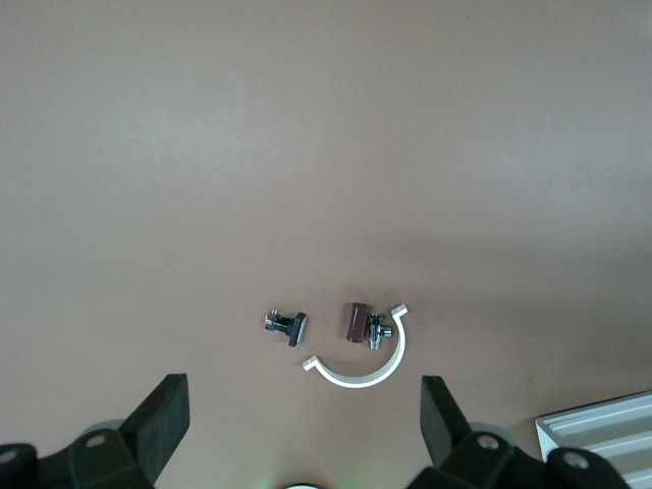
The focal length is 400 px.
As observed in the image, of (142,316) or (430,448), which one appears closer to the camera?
(430,448)

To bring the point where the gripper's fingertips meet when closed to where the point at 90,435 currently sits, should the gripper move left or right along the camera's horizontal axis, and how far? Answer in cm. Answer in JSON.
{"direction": "left", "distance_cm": 5.6}

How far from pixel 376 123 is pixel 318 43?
0.15m

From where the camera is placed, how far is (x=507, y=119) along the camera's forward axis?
0.62 m

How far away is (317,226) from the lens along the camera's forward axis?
0.64 m

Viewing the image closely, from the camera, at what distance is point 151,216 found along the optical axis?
637 millimetres

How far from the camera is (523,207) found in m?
0.64

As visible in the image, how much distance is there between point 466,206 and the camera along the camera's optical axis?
641mm

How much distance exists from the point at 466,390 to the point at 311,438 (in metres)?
0.29

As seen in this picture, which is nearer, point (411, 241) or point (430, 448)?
point (430, 448)

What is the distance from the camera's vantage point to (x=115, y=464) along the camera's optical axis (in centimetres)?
9.7

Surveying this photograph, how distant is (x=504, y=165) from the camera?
2.071ft

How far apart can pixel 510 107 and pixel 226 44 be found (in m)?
0.45

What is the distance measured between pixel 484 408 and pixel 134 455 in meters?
0.71

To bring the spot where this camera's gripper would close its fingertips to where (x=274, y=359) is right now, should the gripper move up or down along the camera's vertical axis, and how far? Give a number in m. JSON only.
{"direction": "down", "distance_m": 0.128}

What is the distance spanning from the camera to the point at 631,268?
662 millimetres

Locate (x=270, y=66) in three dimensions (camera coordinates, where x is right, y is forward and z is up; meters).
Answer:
(-0.090, 0.601, 0.279)

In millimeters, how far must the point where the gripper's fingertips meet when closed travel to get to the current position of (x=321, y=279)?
493

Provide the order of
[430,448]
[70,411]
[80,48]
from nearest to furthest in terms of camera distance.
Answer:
[430,448]
[80,48]
[70,411]

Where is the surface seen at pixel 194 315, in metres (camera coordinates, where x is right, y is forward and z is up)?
(-0.228, 0.665, -0.112)

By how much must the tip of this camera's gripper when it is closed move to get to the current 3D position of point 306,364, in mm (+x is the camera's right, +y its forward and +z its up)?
(-29, 502, -133)

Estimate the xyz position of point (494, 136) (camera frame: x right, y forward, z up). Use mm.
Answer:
(262, 623, 179)

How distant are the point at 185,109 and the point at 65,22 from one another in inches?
8.36

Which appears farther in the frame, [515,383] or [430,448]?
[515,383]

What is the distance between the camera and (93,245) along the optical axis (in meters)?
0.64

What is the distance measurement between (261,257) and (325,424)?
320 millimetres

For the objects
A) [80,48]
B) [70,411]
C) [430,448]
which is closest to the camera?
[430,448]
